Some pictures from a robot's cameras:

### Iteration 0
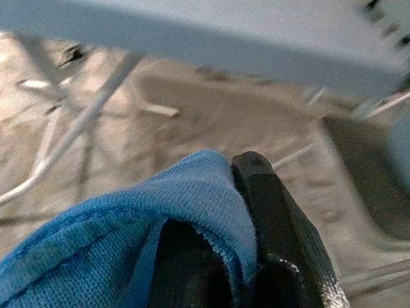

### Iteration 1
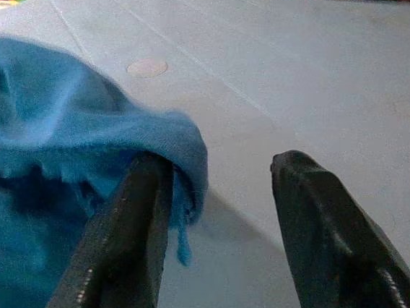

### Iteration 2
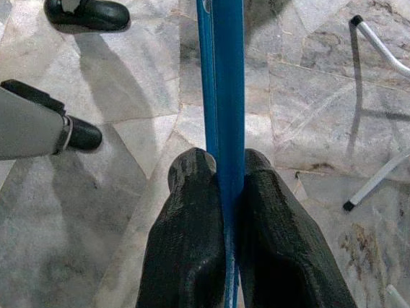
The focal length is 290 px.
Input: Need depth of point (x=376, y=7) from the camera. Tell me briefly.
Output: About 35.5in.
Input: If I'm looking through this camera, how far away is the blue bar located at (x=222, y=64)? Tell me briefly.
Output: Somewhere near 2.6in.
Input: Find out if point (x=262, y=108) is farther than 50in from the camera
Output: no
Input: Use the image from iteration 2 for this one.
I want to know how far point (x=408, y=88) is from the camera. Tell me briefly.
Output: Somewhere near 37.4in.
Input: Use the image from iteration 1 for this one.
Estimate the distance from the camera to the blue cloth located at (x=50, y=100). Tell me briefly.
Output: Depth: 4.6in.
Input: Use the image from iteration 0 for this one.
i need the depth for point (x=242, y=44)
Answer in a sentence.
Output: Point (x=242, y=44) sits about 10.1in away.
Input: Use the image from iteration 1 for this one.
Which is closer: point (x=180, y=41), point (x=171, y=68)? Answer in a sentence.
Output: It's point (x=171, y=68).
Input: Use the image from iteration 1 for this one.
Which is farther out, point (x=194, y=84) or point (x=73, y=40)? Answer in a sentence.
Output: The more distant is point (x=73, y=40).
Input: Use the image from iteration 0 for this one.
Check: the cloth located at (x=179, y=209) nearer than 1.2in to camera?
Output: no
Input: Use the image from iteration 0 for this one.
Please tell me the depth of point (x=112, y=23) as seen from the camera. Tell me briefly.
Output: Close to 9.1in.
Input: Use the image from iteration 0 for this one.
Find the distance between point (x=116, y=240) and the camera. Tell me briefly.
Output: About 2.8in from the camera.
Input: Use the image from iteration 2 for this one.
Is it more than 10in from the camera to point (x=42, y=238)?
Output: yes
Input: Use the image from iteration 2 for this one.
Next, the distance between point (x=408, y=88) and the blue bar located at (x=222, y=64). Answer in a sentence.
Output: It comes to 44.0in.
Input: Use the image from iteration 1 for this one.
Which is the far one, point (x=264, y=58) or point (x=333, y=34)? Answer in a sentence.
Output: Point (x=333, y=34) is more distant.
